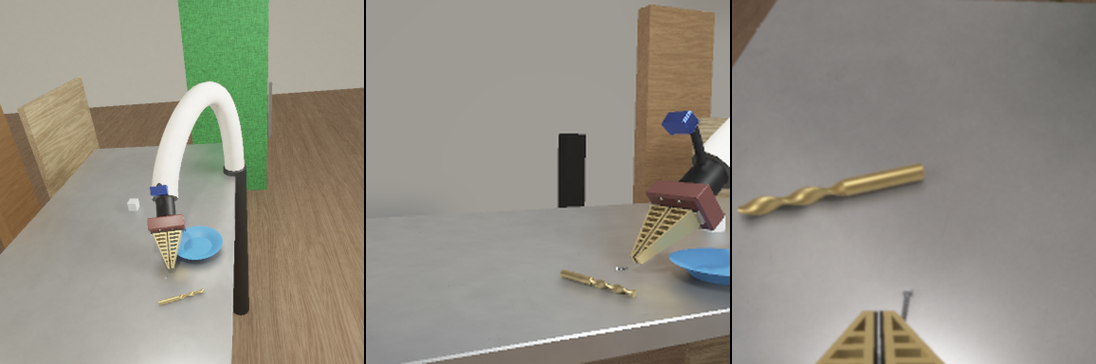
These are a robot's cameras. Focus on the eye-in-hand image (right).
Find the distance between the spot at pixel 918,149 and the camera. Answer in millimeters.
About 273 mm from the camera.
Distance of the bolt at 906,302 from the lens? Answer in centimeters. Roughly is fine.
The bolt at 906,302 sits about 20 cm away.
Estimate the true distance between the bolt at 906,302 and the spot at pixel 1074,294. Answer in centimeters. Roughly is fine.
Just about 8 cm.
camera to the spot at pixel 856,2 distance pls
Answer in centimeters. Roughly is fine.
I'd say 41 cm.
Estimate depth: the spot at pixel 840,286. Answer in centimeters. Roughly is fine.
Roughly 20 cm from the viewpoint.
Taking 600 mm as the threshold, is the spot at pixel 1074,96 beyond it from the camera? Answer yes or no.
No.
